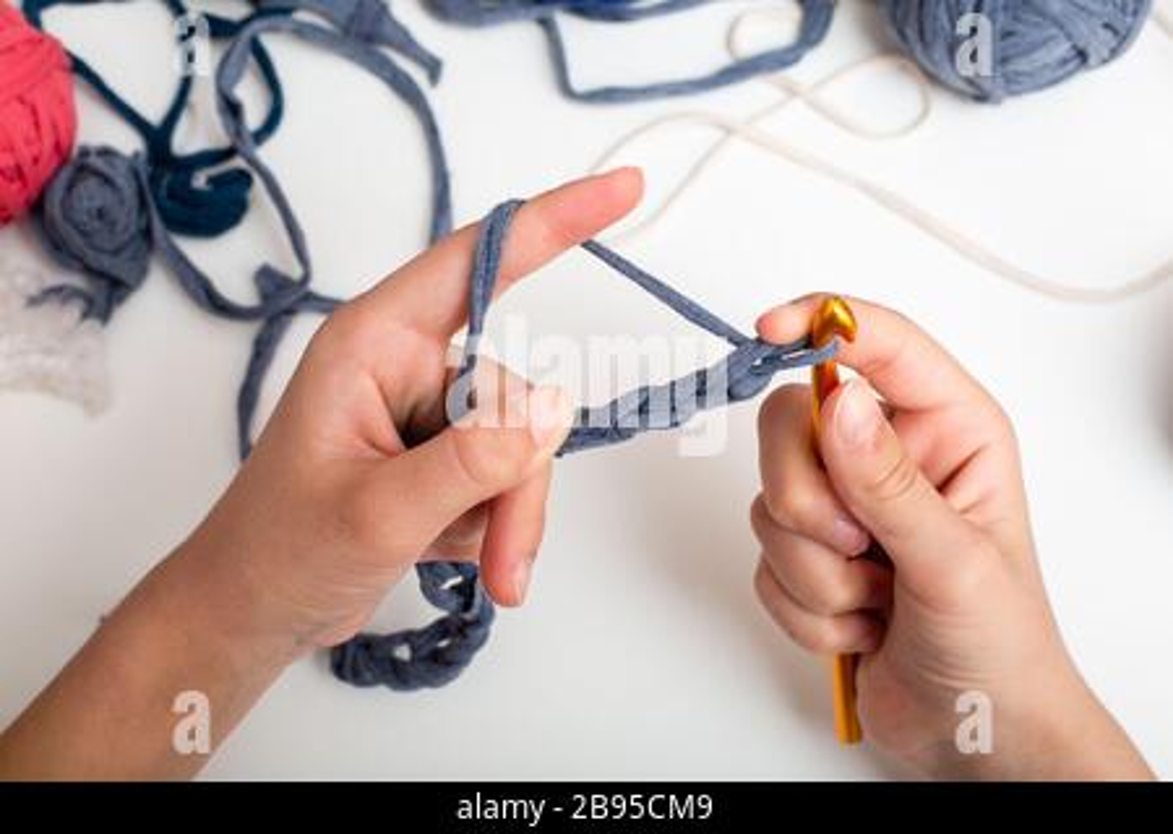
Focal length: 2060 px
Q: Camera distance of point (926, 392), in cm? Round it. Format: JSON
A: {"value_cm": 64}
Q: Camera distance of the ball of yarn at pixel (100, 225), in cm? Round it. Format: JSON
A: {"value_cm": 74}
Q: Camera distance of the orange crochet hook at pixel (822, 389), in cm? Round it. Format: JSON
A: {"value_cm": 61}
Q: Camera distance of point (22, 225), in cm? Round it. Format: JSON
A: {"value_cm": 75}
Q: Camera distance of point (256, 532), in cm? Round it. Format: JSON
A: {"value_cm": 60}
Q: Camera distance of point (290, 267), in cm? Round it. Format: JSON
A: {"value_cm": 75}
